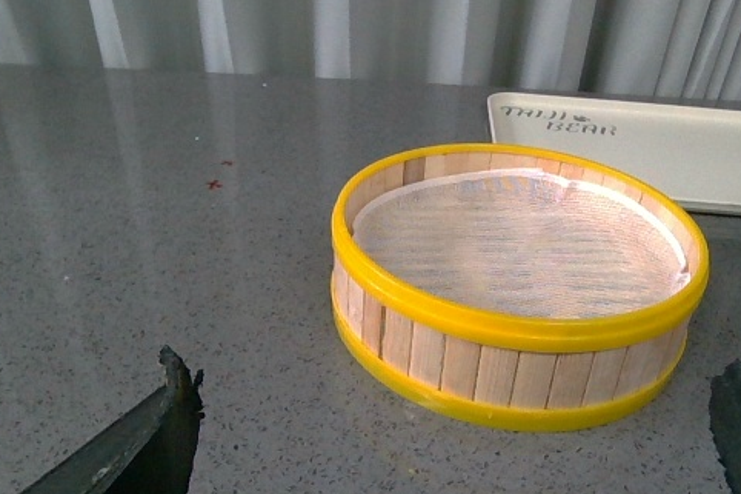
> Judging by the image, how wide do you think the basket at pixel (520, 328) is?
around 185 millimeters
